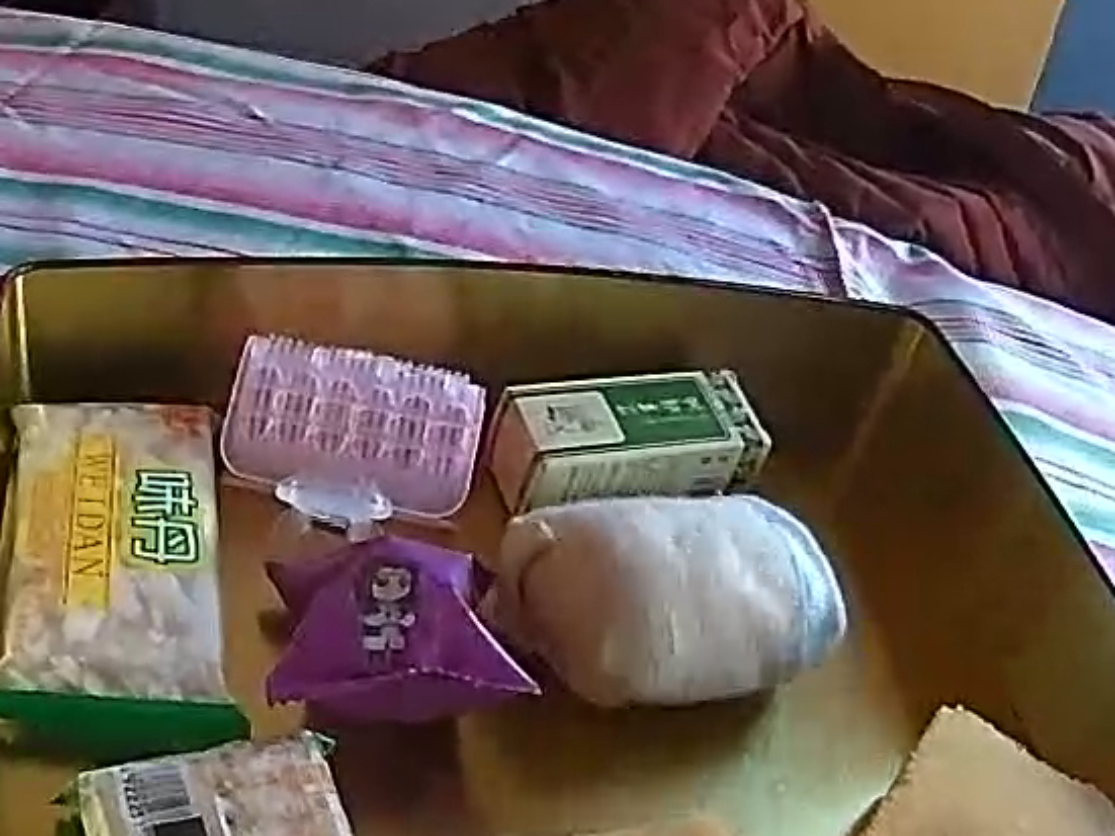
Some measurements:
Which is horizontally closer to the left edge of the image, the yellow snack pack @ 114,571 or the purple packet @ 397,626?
the yellow snack pack
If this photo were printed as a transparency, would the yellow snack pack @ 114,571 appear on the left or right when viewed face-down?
right
